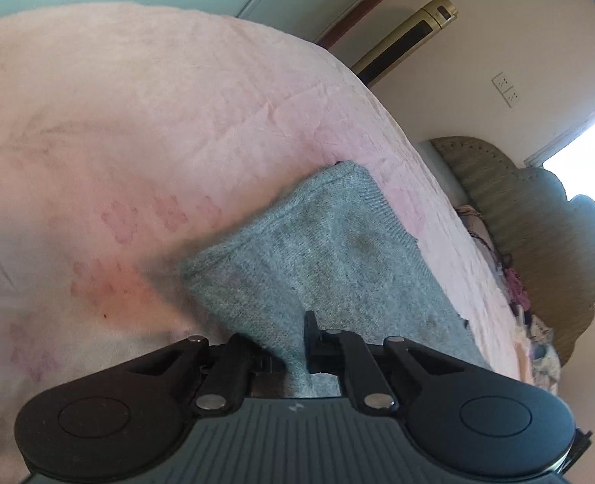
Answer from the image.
**Question:** What distance is there between the gold tower fan at (407, 35) and the grey knitted sweater at (337, 269)?
[a] 2.111 m
[b] 1.221 m
[c] 0.706 m
[d] 3.651 m
**Answer:** [b] 1.221 m

**Question:** Depth comparison between the gold tower fan at (407, 35) and the padded headboard at (536, 223): which is farther?
[a] the padded headboard
[b] the gold tower fan
**Answer:** [a] the padded headboard

**Question:** Let me know the depth of pixel (490, 311).
[a] 0.801 m
[b] 1.226 m
[c] 1.878 m
[d] 0.523 m
**Answer:** [d] 0.523 m

**Question:** Camera-to-pink bedsheet at (165, 126) range?
[a] 0.097 m
[b] 0.057 m
[c] 0.165 m
[d] 0.033 m
**Answer:** [c] 0.165 m

**Question:** Tell me the distance from the viewpoint to the grey knitted sweater at (337, 269).
[a] 0.200 m
[b] 0.117 m
[c] 0.068 m
[d] 0.344 m
**Answer:** [a] 0.200 m

